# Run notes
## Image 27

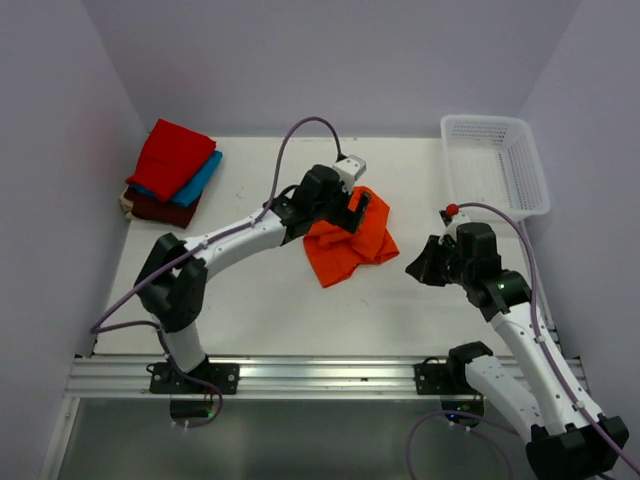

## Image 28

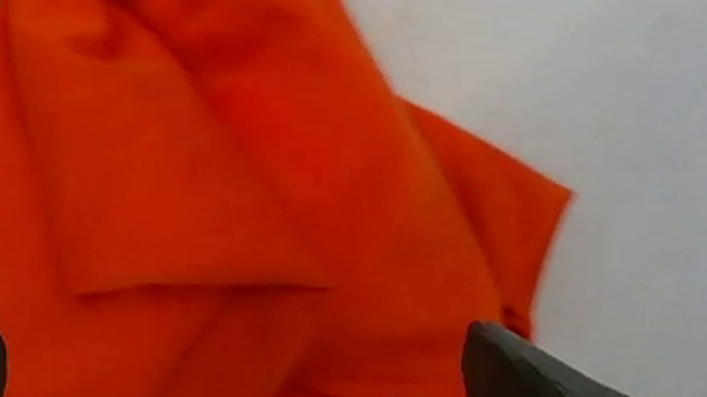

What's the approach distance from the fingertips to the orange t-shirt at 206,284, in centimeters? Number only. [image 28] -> 6.6
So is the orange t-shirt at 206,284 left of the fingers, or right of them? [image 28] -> left
